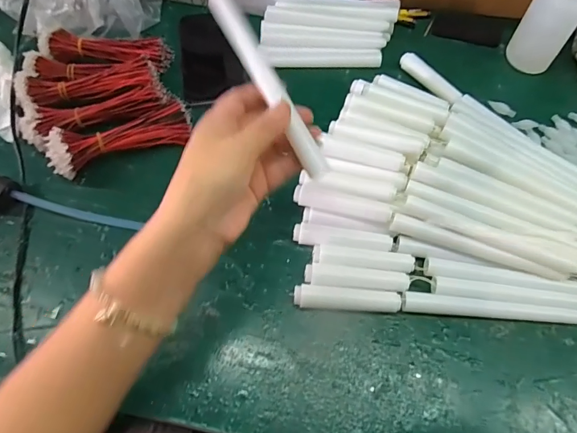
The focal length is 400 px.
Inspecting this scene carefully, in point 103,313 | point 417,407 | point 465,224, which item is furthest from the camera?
point 465,224

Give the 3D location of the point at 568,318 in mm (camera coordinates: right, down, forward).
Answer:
(235, 86, 334)

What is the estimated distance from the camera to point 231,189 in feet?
0.841

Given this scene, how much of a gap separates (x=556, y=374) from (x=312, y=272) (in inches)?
8.31

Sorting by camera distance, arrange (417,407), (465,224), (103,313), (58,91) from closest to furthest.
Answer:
(103,313) < (417,407) < (465,224) < (58,91)

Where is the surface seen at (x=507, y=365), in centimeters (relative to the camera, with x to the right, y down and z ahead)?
(17.7, 12.1, 32.2)

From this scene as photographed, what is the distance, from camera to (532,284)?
13.34 inches

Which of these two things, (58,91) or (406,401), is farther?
(58,91)

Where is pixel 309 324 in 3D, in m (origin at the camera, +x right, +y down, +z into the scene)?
(0.018, 0.092, 0.340)

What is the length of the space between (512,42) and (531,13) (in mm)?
38

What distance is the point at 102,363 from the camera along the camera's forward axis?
24.4 centimetres

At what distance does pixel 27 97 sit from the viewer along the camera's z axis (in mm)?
419

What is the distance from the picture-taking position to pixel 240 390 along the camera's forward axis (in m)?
0.316

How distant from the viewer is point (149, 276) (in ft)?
0.799

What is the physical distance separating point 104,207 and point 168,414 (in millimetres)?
209

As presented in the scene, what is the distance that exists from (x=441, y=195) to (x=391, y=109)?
9.8cm

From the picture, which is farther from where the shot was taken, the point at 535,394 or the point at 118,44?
the point at 118,44

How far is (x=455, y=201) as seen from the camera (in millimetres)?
364

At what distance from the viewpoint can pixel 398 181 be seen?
0.368 metres

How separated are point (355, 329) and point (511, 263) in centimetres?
14.8

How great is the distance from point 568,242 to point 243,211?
0.283 m

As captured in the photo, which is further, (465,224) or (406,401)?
(465,224)

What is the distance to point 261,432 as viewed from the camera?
30.1 cm
